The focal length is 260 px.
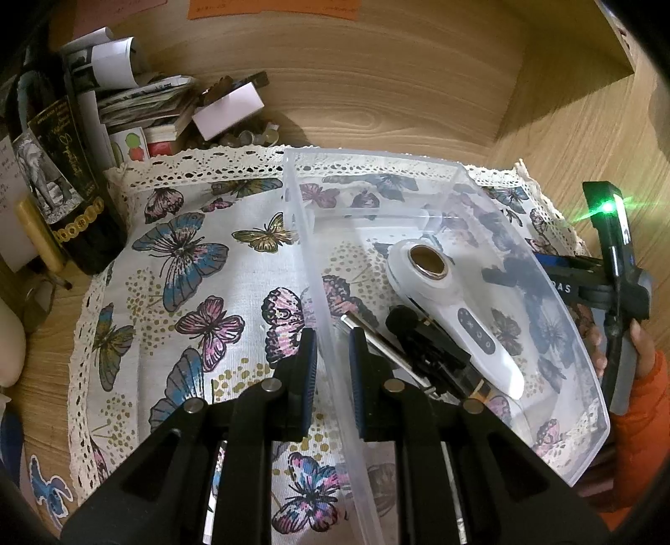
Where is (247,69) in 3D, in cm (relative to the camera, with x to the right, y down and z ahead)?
(-10.6, -24.5, 22.8)

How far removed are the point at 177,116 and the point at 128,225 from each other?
0.394ft

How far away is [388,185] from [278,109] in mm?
197

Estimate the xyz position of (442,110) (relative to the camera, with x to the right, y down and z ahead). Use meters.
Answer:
(0.174, -0.259, 0.330)

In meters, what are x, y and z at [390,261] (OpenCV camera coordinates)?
(0.039, -0.007, 0.176)

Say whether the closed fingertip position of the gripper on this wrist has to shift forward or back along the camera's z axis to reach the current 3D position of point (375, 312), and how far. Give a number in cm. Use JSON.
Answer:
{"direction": "forward", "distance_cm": 5.2}

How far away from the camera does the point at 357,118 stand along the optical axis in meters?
0.321

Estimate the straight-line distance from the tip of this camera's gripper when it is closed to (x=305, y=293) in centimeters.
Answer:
6.0

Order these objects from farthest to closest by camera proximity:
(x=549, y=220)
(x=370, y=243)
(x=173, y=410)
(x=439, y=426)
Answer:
(x=549, y=220)
(x=370, y=243)
(x=173, y=410)
(x=439, y=426)

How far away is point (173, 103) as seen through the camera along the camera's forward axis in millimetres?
166

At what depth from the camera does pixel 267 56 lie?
0.728 ft

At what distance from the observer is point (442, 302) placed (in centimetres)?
16.1

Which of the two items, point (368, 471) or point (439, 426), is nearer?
point (439, 426)

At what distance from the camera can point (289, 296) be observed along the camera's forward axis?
7.05 inches

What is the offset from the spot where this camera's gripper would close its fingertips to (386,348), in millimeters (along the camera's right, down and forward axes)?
(32, 12, 20)

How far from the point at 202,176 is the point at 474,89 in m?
0.424

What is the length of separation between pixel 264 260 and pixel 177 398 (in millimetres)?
121

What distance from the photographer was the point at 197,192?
21.7cm

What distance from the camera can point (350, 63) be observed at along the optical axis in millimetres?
254

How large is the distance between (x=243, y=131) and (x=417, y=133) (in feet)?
0.889

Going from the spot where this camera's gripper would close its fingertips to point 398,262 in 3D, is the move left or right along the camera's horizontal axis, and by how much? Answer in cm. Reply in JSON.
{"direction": "right", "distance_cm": 4.3}

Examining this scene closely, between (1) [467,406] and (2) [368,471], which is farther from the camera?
(2) [368,471]

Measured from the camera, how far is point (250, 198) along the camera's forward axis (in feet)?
0.762

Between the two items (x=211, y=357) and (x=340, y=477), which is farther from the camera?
(x=211, y=357)

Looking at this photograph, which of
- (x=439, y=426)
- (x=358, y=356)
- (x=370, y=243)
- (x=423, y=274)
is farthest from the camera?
(x=370, y=243)

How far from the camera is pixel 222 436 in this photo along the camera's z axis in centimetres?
6.3

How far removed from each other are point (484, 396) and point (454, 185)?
0.604 feet
